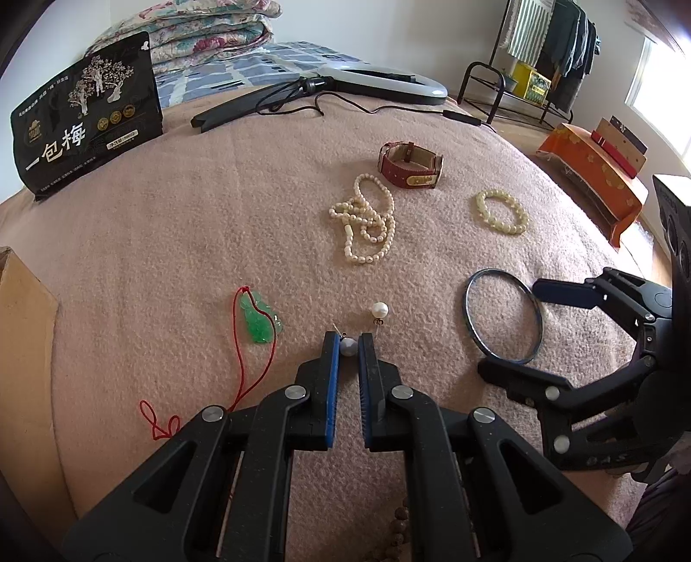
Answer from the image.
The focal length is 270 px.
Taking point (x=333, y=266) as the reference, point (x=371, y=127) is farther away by 12 cm.
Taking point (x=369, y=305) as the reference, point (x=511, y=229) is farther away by 5 cm.
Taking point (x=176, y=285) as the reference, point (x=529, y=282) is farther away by 3 cm.
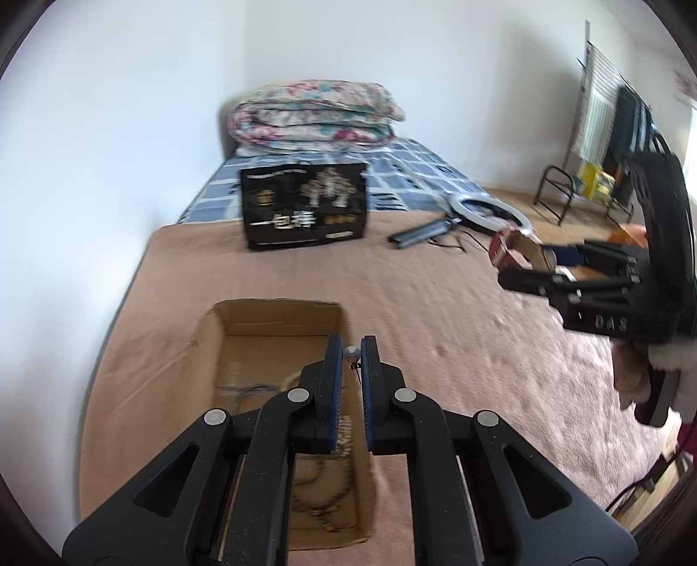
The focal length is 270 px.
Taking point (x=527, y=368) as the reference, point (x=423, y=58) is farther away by 87 cm.
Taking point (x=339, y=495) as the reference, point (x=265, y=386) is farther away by 9 cm.
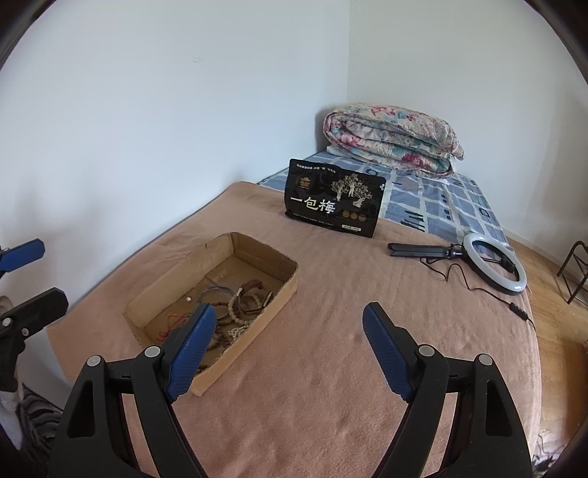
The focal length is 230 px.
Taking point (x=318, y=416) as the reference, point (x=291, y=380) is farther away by 4 cm.
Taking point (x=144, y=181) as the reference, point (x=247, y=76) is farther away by 14 cm.
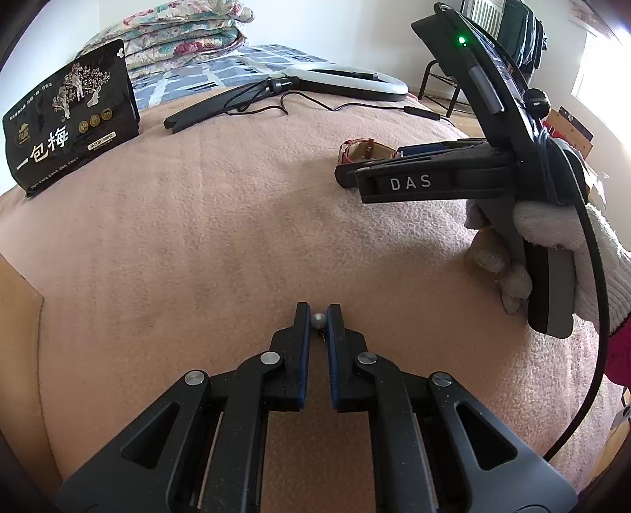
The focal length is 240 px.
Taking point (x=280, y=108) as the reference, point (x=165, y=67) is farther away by 30 cm.
